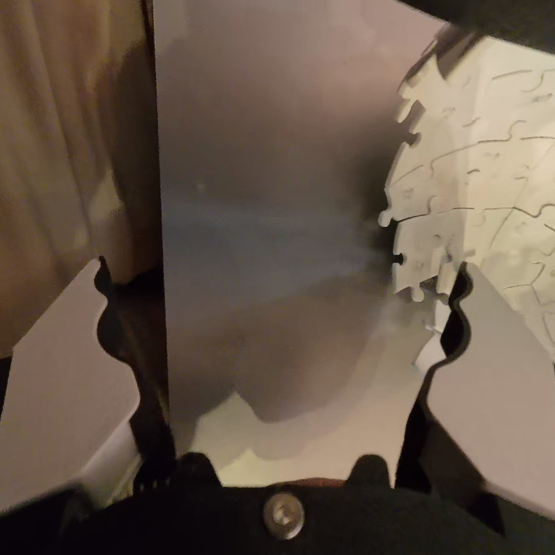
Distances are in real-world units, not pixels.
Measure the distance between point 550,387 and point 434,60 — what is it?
0.079 metres

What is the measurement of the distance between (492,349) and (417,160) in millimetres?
68

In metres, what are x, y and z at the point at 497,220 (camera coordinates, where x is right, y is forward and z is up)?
(0.087, 0.134, 0.022)

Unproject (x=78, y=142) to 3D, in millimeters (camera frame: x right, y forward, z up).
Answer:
(-83, 145, 57)

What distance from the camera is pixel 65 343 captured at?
8.4cm

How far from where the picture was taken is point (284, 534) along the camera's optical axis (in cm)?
5.2

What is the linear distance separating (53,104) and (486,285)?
0.558ft

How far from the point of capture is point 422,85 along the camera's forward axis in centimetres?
9.1

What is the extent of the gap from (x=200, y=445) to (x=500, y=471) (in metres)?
0.127

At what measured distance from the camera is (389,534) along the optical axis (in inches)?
1.85

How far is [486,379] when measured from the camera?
0.247 feet

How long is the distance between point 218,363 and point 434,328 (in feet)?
0.300

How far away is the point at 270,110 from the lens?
0.127 meters

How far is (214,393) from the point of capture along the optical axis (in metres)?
0.149

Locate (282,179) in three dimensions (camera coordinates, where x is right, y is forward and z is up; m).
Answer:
(0.002, 0.133, 0.038)

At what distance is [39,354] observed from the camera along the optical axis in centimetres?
8.1

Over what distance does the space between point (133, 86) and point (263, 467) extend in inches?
7.13

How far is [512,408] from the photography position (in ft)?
0.226
